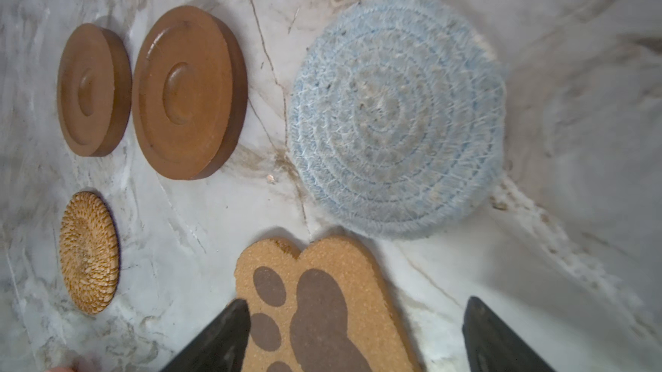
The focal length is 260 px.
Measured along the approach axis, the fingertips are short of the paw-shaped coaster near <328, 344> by 1.6 centimetres.
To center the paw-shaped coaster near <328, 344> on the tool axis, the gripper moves 1.5 centimetres left and 4.6 centimetres down.
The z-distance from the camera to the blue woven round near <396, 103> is 11.5 centimetres.
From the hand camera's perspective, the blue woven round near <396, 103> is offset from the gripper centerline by 6.0 centimetres up.
